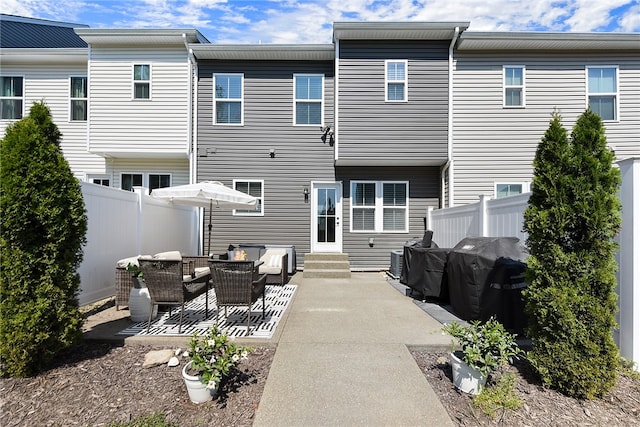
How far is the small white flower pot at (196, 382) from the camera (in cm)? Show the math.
Edges: (182, 367), (211, 400)
True size ~ 34.8 cm
Size in the image = sqrt((211 - 182)**2 + (400 - 367)**2) = 44 px
Focal length ~ 330 px
Depth = focal length * true size / size in the image = 330 * 34.8 / 44 = 261.0 cm
